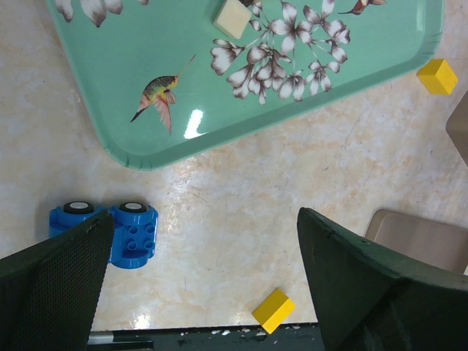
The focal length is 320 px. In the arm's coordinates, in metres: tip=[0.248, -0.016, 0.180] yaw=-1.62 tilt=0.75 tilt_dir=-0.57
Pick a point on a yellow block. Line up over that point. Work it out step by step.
Yellow block: at (276, 307)
Where the gripper would land: (133, 161)
Error right in the picture ≈ 0.175 m
Error up in the picture ≈ -0.208 m
Picture right, in the arm's axes = (cos(yaw), sin(yaw)) = (cos(-1.62), sin(-1.62)) = (-0.049, -0.999)
Picture up, in the arm's axes = (-sin(yaw), cos(yaw)) = (0.999, -0.049)
Move = error right * picture right + error up * picture up = 0.175 * (-0.049, -0.999) + (-0.208) * (0.999, -0.049) = (-0.216, -0.165) m
Target = tip + move = (0.248, -0.016) + (-0.216, -0.165) = (0.032, -0.181) m
Distance to move = sqrt((-0.216)^2 + (-0.165)^2) = 0.272 m
Lined up before the move (within 0.02 m)? 0.272 >= 0.02, so no
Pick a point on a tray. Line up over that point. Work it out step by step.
Tray: at (132, 43)
Where the gripper would land: (133, 161)
Error right in the picture ≈ 0.005 m
Error up in the picture ≈ 0.100 m
Picture right, in the arm's axes = (cos(yaw), sin(yaw)) = (cos(-1.62), sin(-1.62)) = (-0.049, -0.999)
Picture up, in the arm's axes = (-sin(yaw), cos(yaw)) = (0.999, -0.049)
Move = error right * picture right + error up * picture up = 0.005 * (-0.049, -0.999) + 0.100 * (0.999, -0.049) = (0.100, -0.010) m
Target = tip + move = (0.248, -0.016) + (0.100, -0.010) = (0.348, -0.026) m
Distance to move = sqrt(0.100^2 + (-0.010)^2) = 0.100 m
Lined up before the move (within 0.02 m)? 0.100 >= 0.02, so no
